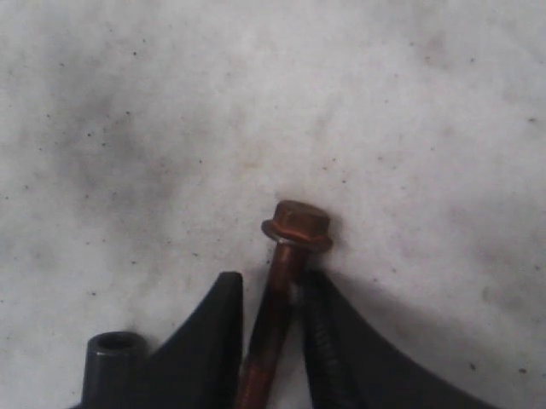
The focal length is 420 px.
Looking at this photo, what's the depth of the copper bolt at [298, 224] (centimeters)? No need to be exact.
About 11 cm
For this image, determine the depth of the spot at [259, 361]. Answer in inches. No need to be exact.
About 5 in
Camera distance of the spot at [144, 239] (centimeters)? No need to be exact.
About 14 cm
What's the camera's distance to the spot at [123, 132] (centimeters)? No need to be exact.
About 14 cm
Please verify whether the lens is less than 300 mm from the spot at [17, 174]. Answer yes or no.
Yes
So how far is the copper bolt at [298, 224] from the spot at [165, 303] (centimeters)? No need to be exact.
About 6 cm
